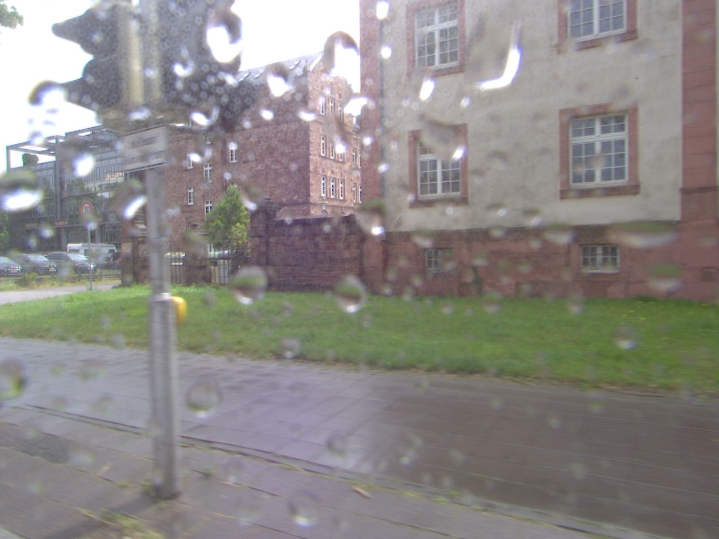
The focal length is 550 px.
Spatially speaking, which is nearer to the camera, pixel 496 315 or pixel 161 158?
pixel 161 158

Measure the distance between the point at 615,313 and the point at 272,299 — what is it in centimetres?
697

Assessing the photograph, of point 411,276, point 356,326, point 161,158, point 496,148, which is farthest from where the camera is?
point 411,276

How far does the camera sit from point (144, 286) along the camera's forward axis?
18.2m

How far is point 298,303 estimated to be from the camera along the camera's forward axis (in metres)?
12.1

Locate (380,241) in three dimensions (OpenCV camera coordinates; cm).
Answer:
(55, -75, 1578)

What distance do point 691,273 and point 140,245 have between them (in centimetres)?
1676

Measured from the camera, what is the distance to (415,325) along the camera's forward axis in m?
8.67

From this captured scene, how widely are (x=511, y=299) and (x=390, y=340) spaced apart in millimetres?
6278

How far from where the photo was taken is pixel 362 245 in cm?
1589

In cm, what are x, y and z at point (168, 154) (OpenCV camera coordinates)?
(-112, -65, 313)

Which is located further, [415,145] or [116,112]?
[415,145]

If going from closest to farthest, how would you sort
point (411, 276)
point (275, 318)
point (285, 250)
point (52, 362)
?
point (52, 362), point (275, 318), point (411, 276), point (285, 250)

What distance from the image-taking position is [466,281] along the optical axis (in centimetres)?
1481

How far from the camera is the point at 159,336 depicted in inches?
323

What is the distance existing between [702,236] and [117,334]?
12.0 m

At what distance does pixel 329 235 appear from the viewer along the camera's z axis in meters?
16.2

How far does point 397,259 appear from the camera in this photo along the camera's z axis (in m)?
15.5

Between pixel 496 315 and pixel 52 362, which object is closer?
pixel 52 362

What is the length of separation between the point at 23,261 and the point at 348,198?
3373cm

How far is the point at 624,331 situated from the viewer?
7.77 metres

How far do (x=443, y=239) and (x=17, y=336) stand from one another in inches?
405

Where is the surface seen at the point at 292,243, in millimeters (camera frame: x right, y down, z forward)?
(-2098, -785, 16834)
